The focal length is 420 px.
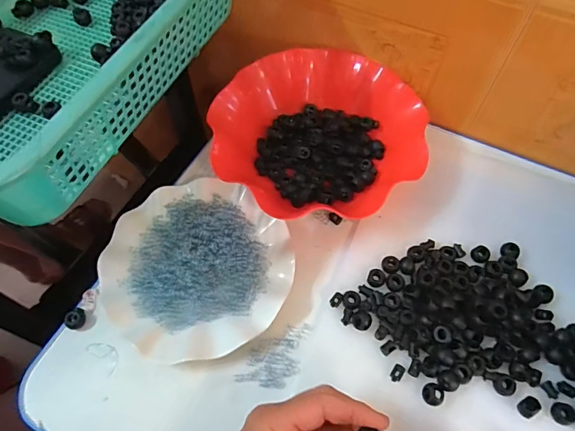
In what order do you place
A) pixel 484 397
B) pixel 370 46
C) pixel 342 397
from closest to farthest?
pixel 342 397 < pixel 484 397 < pixel 370 46

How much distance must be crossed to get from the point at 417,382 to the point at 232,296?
182mm

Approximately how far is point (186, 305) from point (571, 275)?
1.226 feet

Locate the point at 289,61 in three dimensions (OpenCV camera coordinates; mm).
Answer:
(2, -182, 496)

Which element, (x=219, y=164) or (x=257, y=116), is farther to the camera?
(x=257, y=116)

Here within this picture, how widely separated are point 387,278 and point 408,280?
0.82 inches

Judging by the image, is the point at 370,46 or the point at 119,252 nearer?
the point at 119,252

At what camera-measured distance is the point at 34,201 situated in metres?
0.31

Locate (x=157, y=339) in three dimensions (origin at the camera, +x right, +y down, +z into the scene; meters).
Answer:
(-0.117, 0.111, 0.378)

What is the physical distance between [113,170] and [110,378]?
100.5 cm

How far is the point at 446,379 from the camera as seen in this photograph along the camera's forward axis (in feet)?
1.17

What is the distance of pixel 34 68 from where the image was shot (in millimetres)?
407

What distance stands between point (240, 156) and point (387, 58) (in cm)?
20.2

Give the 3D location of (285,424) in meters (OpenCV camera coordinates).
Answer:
(-0.001, 0.141, 0.284)

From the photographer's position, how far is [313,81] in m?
0.50

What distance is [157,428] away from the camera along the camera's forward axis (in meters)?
0.35

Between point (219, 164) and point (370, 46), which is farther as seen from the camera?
point (370, 46)

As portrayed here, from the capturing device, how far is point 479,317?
14.51 inches

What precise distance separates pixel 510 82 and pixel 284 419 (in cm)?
39.4

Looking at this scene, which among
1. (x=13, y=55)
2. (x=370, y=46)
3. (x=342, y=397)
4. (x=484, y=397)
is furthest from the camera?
(x=370, y=46)

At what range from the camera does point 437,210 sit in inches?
17.40

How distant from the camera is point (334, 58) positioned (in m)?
0.49

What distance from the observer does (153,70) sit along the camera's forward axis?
0.36 metres
